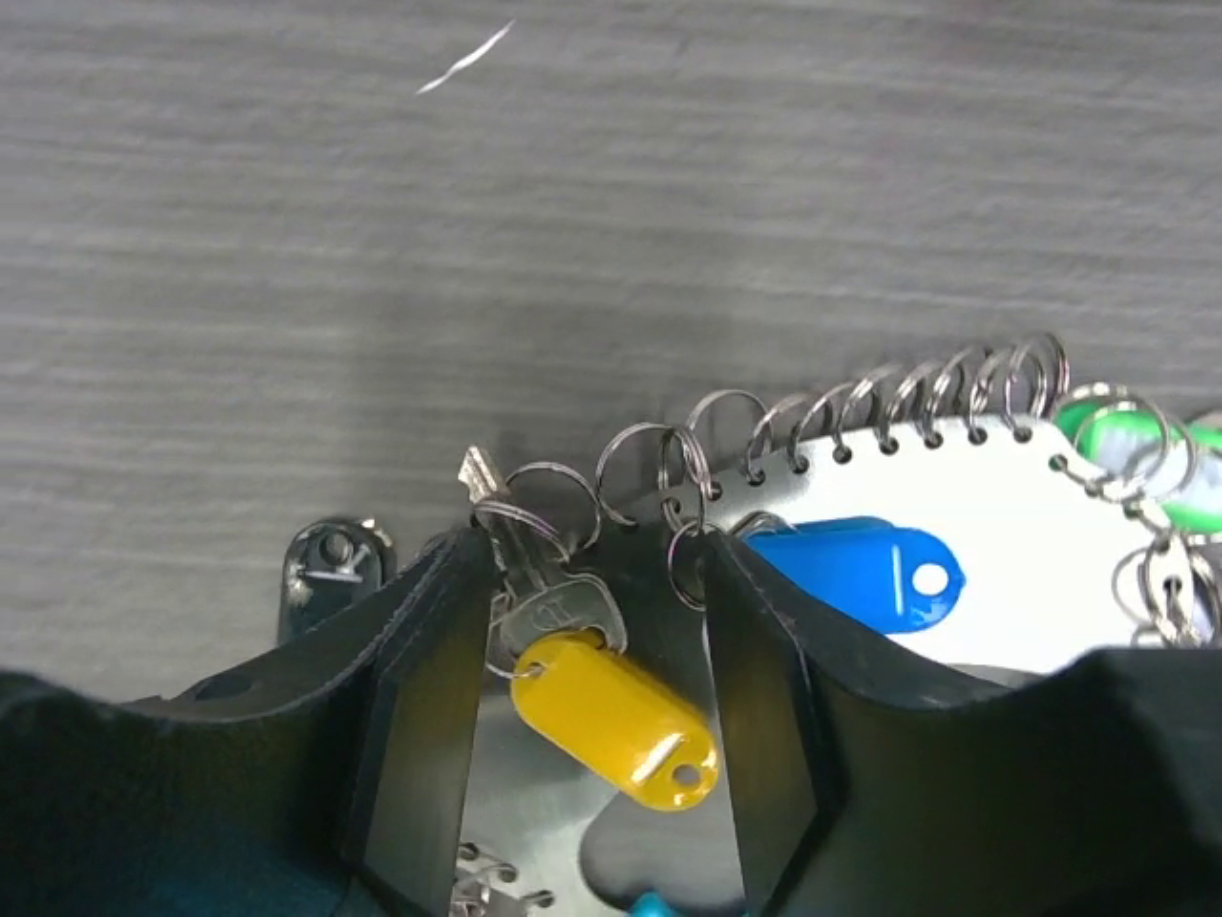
range to the blue tag at (892, 577): 15.5 cm
range to the yellow tag at (600, 707): 15.3 cm
range to the green tag at (1121, 438): 16.4 cm
breadth of the yellow tag at (600, 707): 2.2 cm
physical length of the yellow tag at (600, 707): 4.8 cm
